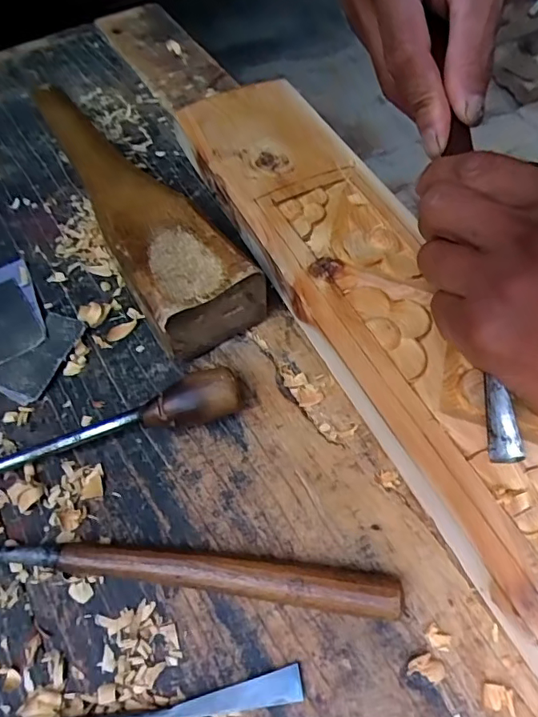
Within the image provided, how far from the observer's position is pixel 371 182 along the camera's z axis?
1.154 ft

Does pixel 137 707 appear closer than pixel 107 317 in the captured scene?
Yes

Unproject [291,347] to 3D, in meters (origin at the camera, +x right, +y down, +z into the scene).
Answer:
(0.014, -0.007, 0.315)

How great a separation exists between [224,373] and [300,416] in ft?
0.164

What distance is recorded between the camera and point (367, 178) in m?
0.353

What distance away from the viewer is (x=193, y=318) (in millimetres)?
283

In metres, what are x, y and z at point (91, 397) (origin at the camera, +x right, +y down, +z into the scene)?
(-0.103, 0.023, 0.304)

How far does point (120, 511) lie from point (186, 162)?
272 mm

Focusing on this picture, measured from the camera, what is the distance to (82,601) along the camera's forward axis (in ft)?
0.811

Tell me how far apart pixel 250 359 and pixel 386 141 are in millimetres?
994

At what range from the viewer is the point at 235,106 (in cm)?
39.4

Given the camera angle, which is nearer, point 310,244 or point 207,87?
point 310,244

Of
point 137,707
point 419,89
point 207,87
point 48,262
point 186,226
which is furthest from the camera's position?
point 207,87

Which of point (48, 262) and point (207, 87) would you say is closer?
point (48, 262)

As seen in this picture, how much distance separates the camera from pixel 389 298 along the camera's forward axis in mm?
296

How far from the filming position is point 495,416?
243 mm

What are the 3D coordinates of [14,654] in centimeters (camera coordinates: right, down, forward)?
(-11.6, 13.5, 23.7)

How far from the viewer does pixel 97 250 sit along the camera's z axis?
1.194ft

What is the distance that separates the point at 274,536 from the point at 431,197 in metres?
0.177

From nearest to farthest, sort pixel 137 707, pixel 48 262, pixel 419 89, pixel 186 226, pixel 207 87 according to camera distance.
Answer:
pixel 137 707 < pixel 419 89 < pixel 186 226 < pixel 48 262 < pixel 207 87

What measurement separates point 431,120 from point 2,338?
27.5cm

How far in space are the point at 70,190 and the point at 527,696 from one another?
0.419 m

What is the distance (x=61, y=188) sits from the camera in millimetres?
402
